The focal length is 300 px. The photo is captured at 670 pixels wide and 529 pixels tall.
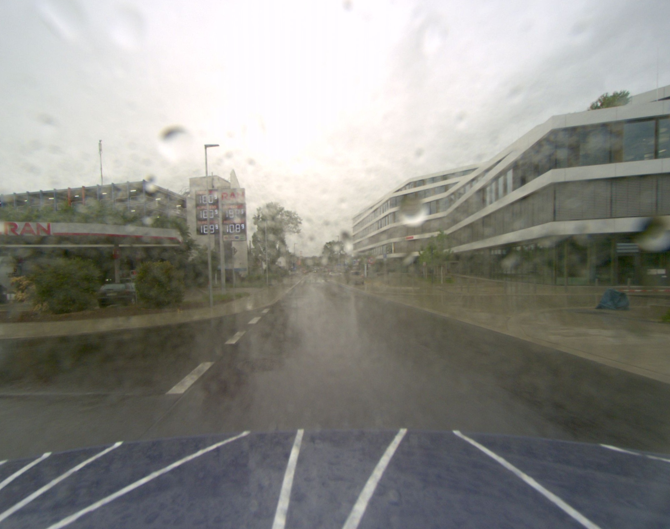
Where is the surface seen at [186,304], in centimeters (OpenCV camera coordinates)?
(-822, 222, 1571)

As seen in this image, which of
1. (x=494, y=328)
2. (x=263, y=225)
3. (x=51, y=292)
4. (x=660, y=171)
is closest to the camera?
(x=494, y=328)

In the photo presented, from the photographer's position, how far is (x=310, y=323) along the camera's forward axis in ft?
33.2

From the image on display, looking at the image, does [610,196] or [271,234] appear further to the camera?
[271,234]

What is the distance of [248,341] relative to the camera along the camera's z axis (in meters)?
7.49

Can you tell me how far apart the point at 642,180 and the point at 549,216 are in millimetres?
5999

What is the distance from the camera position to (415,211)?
8055 cm

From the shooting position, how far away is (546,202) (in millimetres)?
28743

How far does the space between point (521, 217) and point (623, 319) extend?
2565cm

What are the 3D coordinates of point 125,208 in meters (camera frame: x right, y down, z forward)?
(-31.13, -8.27, 42.06)

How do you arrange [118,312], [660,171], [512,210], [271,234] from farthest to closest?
1. [271,234]
2. [512,210]
3. [660,171]
4. [118,312]

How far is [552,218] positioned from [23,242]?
42.6m

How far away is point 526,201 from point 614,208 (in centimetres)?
691

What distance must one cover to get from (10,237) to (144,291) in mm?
14238

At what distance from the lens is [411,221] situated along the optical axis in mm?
81395

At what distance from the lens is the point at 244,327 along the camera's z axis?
967 centimetres

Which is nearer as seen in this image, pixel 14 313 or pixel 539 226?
pixel 14 313

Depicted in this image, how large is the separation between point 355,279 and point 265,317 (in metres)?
25.5

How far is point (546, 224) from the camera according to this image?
91.2ft

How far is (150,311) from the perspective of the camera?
43.5ft

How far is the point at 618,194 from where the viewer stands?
26.4m

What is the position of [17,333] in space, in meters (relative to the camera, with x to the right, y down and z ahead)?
(-10.70, 2.31, 8.97)
